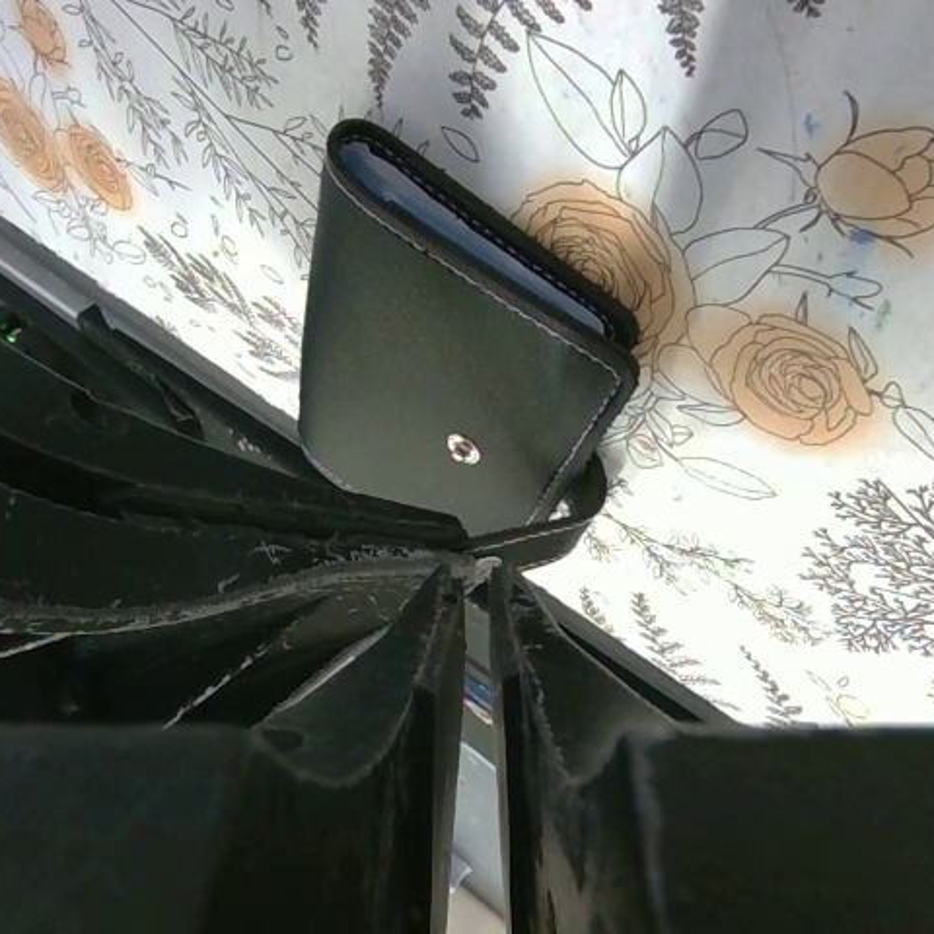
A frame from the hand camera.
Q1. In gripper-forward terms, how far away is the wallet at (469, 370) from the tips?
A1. roughly 4.8cm

